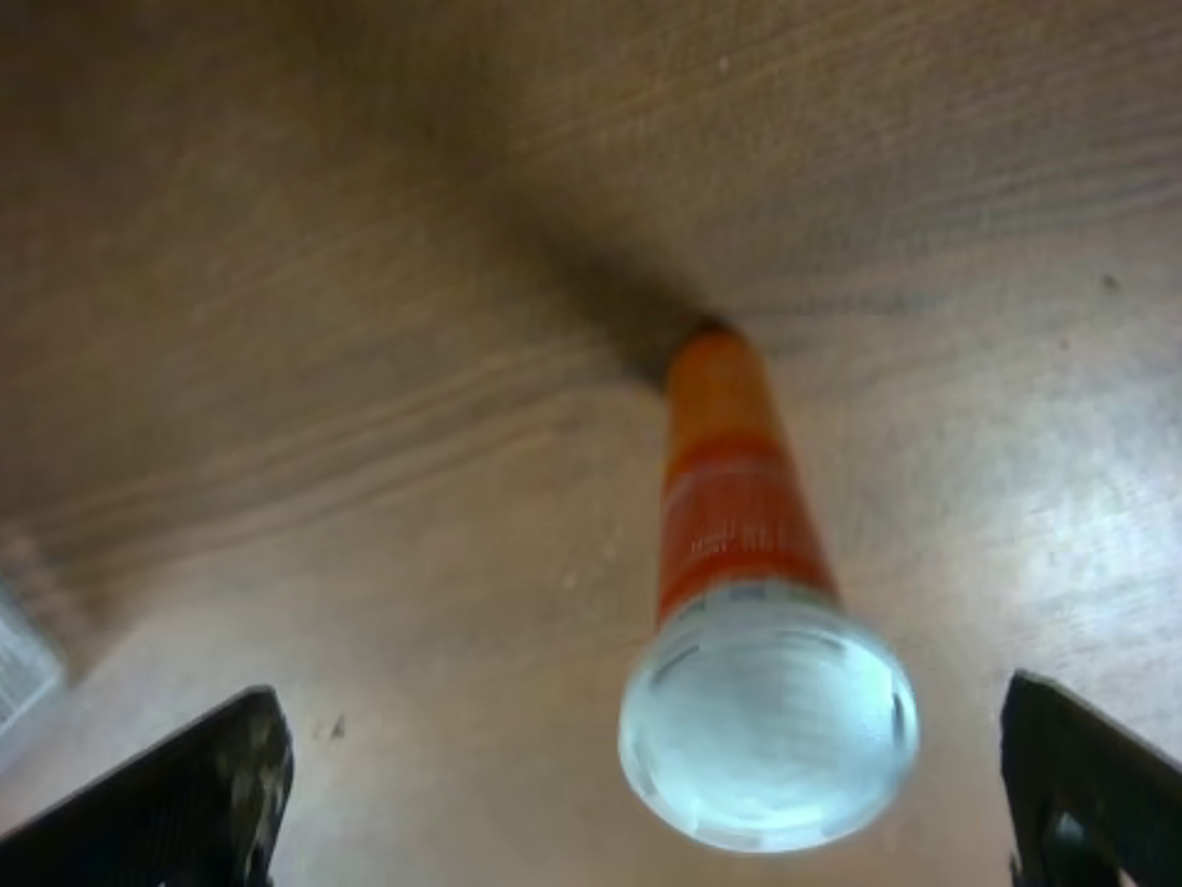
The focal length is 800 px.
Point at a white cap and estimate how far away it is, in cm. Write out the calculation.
Position in the image: (771, 705)
Edges: (646, 653), (891, 800)
Size in the image = √((891 − 646)² + (800 − 653)²) = 286 px
Actual size ≈ 3.4 cm
Depth = focal length × actual size ÷ size in the image = 800 × 3.4 ÷ 286 = 9.5 cm
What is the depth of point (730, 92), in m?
0.189
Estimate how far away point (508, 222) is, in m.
0.205
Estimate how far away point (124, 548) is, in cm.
25.2
